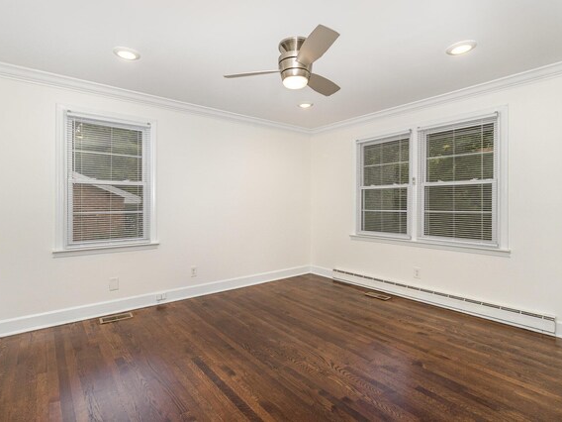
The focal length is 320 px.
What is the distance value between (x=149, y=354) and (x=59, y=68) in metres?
2.81

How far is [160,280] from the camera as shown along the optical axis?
3.96 m

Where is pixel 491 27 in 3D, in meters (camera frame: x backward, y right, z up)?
(-2.38, 1.54, 1.35)

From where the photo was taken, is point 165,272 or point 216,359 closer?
point 216,359

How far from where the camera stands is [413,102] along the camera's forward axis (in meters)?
4.13

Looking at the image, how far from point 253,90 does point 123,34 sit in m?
1.52

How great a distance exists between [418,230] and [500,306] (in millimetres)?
1211

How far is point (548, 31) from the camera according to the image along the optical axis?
96.8 inches

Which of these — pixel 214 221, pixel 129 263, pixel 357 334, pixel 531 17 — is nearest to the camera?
pixel 531 17

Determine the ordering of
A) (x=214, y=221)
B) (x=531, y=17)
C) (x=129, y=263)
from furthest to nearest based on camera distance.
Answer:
(x=214, y=221)
(x=129, y=263)
(x=531, y=17)

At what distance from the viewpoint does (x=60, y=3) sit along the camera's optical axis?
2003 mm

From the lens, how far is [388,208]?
182 inches

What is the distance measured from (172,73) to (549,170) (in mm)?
3826

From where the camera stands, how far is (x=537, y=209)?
3248 millimetres

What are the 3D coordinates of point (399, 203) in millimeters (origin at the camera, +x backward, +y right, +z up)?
(-4484, 1647, 103)

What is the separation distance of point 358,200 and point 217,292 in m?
2.53

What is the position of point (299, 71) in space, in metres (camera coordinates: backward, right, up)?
(-2.19, 0.12, 0.96)

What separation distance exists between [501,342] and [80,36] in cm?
441

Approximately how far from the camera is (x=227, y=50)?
265 cm

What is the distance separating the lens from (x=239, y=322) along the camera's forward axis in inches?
133

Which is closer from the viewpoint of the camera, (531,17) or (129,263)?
(531,17)

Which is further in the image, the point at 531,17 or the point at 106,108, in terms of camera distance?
the point at 106,108

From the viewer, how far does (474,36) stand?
2.51 m
